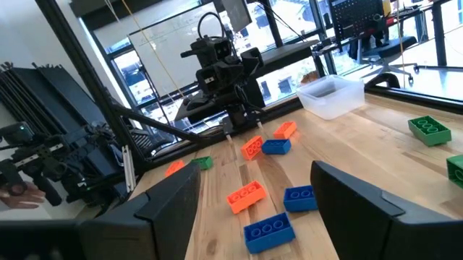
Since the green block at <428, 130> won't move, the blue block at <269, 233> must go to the right in the image to meet it.
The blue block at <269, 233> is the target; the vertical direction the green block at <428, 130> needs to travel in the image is down.
